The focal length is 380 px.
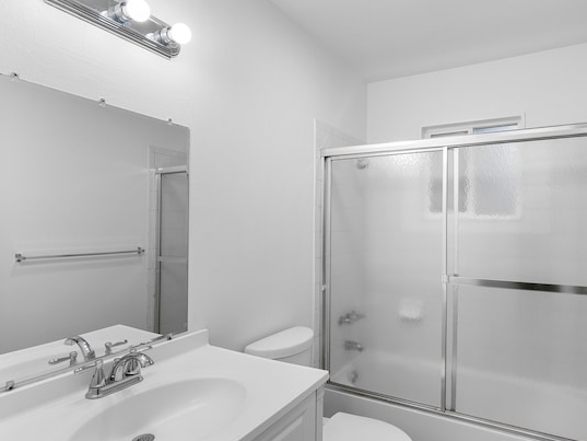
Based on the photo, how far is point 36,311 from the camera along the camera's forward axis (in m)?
1.10

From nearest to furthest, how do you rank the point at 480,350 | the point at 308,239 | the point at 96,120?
the point at 96,120 < the point at 480,350 < the point at 308,239

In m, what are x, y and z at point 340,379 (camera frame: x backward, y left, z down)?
(-2.42, -0.30, 1.01)

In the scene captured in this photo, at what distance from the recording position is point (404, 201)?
7.25ft

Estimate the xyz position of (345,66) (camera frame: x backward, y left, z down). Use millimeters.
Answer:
(-2783, -383, -1117)

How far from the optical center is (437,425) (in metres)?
2.04

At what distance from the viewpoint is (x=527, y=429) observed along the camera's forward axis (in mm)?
1859

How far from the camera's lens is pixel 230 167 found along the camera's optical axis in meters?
1.74

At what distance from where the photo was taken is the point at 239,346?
5.85 ft

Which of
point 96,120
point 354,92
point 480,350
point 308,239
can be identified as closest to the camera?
point 96,120

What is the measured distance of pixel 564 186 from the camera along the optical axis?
179 cm

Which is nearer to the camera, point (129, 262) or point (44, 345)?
point (44, 345)

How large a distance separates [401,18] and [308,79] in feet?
2.02

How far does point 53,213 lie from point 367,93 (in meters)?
2.64

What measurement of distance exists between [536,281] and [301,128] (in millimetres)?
1487

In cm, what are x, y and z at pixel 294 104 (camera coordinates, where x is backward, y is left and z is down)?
(-221, -1, -66)

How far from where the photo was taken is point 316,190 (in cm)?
243

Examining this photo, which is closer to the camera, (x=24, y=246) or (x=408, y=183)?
(x=24, y=246)

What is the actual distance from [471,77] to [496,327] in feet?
5.93

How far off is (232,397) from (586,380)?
1662 millimetres

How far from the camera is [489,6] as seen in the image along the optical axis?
200cm

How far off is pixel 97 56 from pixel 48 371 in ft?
3.11

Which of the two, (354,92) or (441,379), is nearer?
(441,379)
